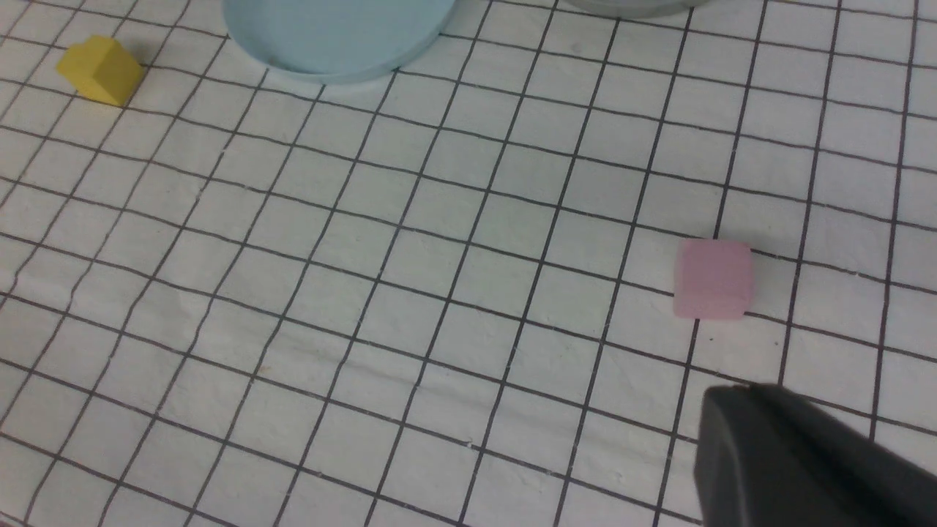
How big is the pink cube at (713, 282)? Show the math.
True size ≈ 4.6 cm
Endpoints: (712, 320), (716, 239)
Size in pixels = √((716 − 712)² + (320 − 239)²) = 81 px
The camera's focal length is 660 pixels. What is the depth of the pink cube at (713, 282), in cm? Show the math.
Distance = focal length × true size / size in pixels = 660 × 4.6 / 81 = 37.5 cm
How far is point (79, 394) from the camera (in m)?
0.41
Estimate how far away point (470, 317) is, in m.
0.40
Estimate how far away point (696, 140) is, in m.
0.43
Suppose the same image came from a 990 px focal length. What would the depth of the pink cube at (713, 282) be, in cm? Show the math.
Distance = focal length × true size / size in pixels = 990 × 4.6 / 81 = 56.2 cm
